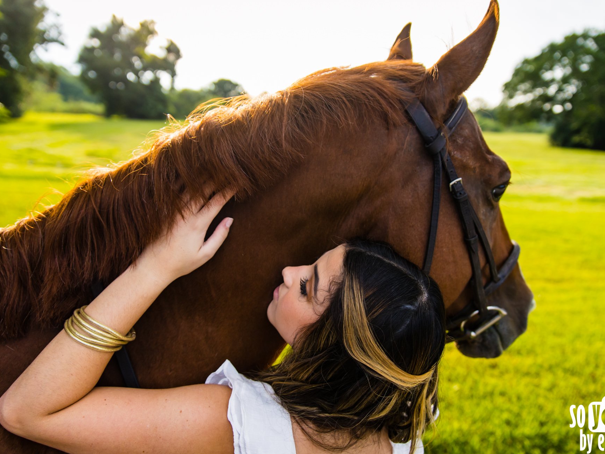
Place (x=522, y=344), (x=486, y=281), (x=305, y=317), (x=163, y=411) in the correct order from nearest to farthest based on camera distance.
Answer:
(x=163, y=411) → (x=305, y=317) → (x=486, y=281) → (x=522, y=344)

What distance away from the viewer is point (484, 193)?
1.70 m

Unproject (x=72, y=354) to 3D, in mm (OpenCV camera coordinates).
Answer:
(-654, 361, 1171)

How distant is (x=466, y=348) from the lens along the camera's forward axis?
2286mm

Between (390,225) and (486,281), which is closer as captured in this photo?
(390,225)

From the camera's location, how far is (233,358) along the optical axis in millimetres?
1517

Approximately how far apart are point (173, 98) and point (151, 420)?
3427cm

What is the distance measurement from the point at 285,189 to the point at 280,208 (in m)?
0.07

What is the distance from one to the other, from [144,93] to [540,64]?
3902 cm

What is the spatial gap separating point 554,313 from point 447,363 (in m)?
2.56

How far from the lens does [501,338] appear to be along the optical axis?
85.0 inches

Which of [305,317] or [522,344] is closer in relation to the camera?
[305,317]

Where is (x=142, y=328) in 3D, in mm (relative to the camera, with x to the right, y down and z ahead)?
(-546, 346, 1408)

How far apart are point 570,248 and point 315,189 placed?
407 inches

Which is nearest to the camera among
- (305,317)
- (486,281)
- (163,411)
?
(163,411)

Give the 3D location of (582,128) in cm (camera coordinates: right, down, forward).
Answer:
(1889, -667, 2757)

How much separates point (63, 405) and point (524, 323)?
84.7 inches

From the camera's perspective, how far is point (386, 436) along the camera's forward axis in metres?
1.61

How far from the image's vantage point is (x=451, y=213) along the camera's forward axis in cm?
161

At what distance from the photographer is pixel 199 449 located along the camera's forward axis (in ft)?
4.08

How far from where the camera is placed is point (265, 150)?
132 centimetres

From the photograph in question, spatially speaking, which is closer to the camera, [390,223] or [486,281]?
[390,223]

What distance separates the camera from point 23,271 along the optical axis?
4.39 ft
